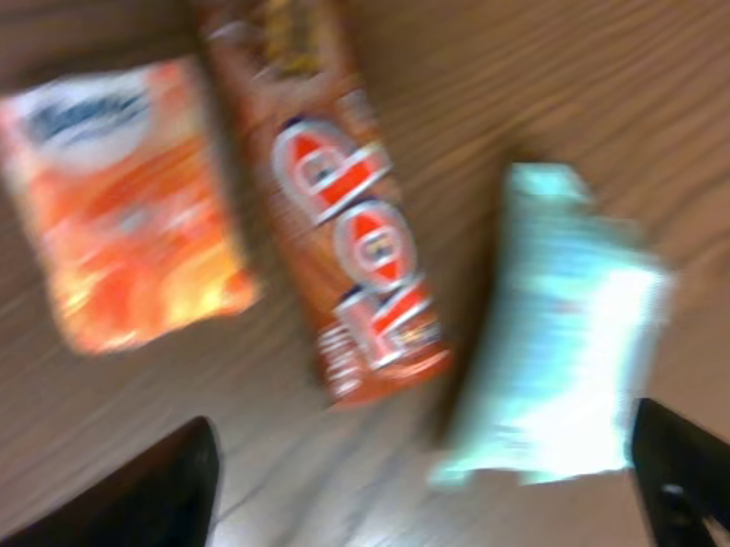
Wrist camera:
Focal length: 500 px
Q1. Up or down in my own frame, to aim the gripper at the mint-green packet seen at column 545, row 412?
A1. down

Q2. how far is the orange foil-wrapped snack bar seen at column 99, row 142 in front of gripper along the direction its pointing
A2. about 6.4 centimeters

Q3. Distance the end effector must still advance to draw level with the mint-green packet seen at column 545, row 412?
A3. about 7.8 centimeters

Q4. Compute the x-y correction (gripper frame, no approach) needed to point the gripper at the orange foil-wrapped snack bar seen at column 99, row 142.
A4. 8.6 centimeters to the left and 4.8 centimeters up

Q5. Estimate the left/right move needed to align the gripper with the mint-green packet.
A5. 5.1 centimeters to the right

